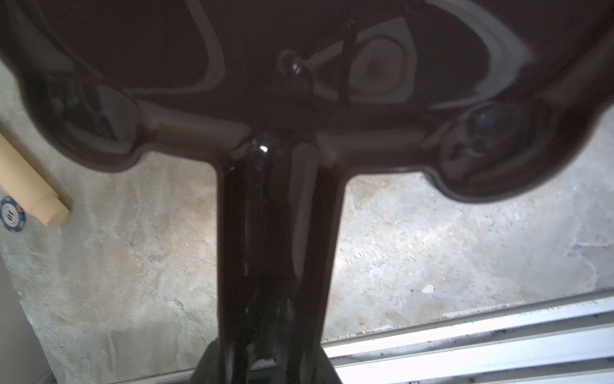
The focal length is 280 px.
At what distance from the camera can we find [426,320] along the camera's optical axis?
23.8 centimetres

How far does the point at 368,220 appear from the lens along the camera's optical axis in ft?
0.755

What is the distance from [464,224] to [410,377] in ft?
0.410

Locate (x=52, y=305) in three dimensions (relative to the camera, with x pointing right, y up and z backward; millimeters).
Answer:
(-310, -129, -294)

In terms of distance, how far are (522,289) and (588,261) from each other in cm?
4.0

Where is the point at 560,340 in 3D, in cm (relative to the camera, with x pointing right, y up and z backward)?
(17.1, -9.6, -22.7)

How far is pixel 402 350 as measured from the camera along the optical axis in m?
0.244

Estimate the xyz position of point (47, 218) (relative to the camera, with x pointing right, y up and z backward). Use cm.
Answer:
(-26.3, -2.5, -24.5)

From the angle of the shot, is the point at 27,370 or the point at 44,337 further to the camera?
the point at 27,370

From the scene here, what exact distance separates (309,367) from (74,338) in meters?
0.385

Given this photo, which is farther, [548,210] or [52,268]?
[52,268]

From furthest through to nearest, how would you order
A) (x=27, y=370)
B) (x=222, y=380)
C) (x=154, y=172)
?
(x=27, y=370), (x=154, y=172), (x=222, y=380)

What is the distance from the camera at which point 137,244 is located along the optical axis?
262mm

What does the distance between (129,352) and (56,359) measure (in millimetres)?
125

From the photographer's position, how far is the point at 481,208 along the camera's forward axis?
0.719ft

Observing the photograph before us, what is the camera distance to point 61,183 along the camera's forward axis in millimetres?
263

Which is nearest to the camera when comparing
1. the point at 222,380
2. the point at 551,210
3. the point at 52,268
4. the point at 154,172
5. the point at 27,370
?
the point at 222,380

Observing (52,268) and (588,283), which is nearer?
(588,283)

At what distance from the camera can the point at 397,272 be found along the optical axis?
0.770 feet

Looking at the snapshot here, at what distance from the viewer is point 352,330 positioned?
247 millimetres

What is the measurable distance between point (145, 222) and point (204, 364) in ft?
0.776

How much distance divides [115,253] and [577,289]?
38.4cm

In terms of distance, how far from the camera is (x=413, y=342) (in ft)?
0.792
